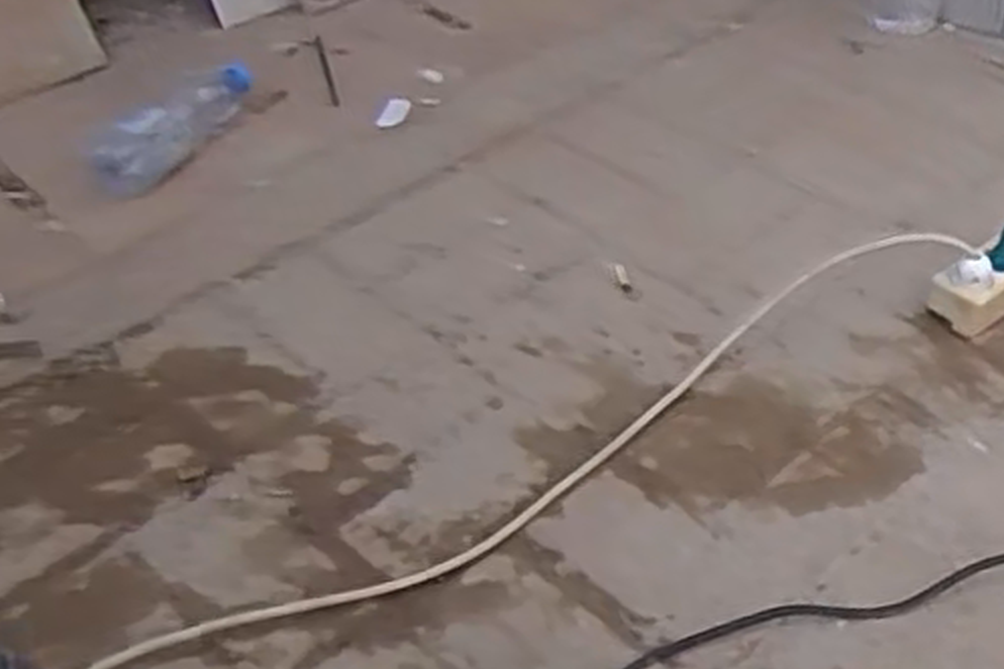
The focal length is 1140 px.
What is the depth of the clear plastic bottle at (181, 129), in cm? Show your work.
Edge pixels: (92, 172), (252, 84)
Real size ≈ 22.2 cm
Size in pixels = √((252 - 92)² + (172 - 84)²) = 183 px
Distance = focal length · real size / size in pixels = 1140 · 22.2 / 183 = 138.3 cm
